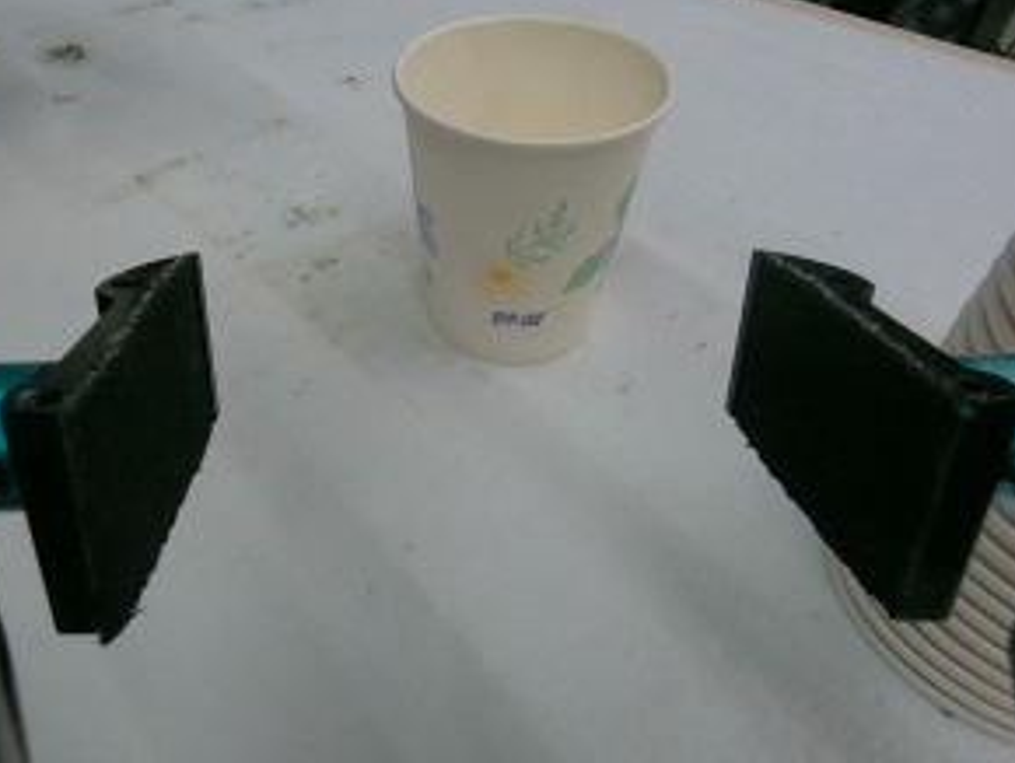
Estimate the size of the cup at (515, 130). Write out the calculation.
Actual span: about 9.7 cm
Endpoints: (445, 335), (554, 17)
Span in pixels = sqrt((554 - 445)^2 + (335 - 17)^2) = 336 px
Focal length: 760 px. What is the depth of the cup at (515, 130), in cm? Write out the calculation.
Distance = focal length * actual span / span in pixels = 760 * 9.7 / 336 = 21.9 cm
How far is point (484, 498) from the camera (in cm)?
19.6
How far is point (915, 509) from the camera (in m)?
0.076
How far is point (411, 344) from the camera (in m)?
0.236
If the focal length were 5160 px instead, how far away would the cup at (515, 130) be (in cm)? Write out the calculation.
Distance = focal length * actual span / span in pixels = 5160 * 9.7 / 336 = 149.0 cm
